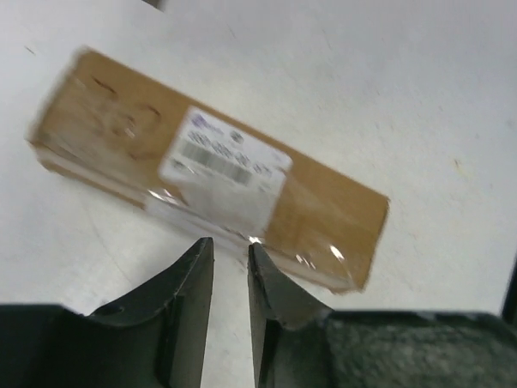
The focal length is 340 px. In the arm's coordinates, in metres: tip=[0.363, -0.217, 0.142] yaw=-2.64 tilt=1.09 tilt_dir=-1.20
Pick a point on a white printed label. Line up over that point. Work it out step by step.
White printed label: at (230, 175)
Where the gripper would land: (197, 259)
Offset right in the image ≈ 0.009 m
Offset up in the image ≈ 0.048 m
Image right, in the arm's axes = (cos(yaw), sin(yaw)) = (cos(-2.64), sin(-2.64)) = (-0.877, -0.481)
Image up, in the arm's axes = (-sin(yaw), cos(yaw)) = (0.481, -0.877)
Move = offset right × image right + offset up × image up = 0.009 × (-0.877, -0.481) + 0.048 × (0.481, -0.877) = (0.015, -0.046) m
Goal = tip + move = (0.363, -0.217) + (0.015, -0.046) = (0.378, -0.263) m
Length of the move = √(0.015² + (-0.046)²) = 0.048 m
Already lined up (within 0.02 m)? 0.048 ≥ 0.02, so no
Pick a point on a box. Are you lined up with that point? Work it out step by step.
Box: at (116, 130)
Where the gripper would land: (197, 259)
Offset right in the image ≈ -0.058 m
Offset up in the image ≈ 0.071 m
Image right, in the arm's axes = (cos(yaw), sin(yaw)) = (cos(-2.64), sin(-2.64)) = (-0.877, -0.481)
Image up, in the arm's axes = (-sin(yaw), cos(yaw)) = (0.481, -0.877)
Move = offset right × image right + offset up × image up = -0.058 × (-0.877, -0.481) + 0.071 × (0.481, -0.877) = (0.085, -0.034) m
Goal = tip + move = (0.363, -0.217) + (0.085, -0.034) = (0.448, -0.251) m
Length of the move = √(0.085² + (-0.034)²) = 0.092 m
Lined up (within 0.02 m)? 0.092 ≥ 0.02, so no
